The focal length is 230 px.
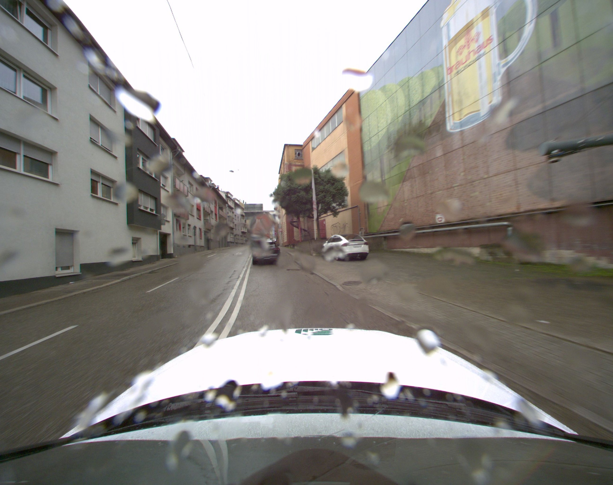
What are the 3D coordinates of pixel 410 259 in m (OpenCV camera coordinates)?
(6.37, 1.15, 14.69)

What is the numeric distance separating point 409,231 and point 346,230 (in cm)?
890

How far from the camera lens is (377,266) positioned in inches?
471

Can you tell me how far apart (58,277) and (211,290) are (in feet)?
24.8

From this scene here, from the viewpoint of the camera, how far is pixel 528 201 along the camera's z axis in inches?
458

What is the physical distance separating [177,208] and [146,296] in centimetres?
1900

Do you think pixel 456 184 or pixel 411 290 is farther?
pixel 456 184

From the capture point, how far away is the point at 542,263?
36.3ft

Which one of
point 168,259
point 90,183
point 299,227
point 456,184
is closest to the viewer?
point 90,183

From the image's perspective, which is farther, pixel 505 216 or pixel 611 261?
pixel 505 216

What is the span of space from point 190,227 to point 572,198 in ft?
107

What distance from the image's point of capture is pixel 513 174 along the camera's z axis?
39.9ft

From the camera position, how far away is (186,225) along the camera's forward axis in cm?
2709

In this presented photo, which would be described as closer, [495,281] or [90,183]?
[495,281]

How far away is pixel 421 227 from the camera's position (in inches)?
675

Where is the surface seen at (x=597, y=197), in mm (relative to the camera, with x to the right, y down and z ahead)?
(11925, -1791, 9556)

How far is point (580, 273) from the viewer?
8767 millimetres

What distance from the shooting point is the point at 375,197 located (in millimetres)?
22343

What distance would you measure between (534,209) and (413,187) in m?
7.83

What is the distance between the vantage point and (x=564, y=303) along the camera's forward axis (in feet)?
16.7

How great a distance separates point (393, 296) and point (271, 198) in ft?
59.7

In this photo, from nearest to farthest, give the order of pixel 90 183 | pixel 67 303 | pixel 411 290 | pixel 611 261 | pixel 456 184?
pixel 411 290
pixel 67 303
pixel 611 261
pixel 90 183
pixel 456 184

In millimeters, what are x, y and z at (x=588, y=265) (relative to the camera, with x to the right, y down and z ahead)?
(11751, 1009, 9696)
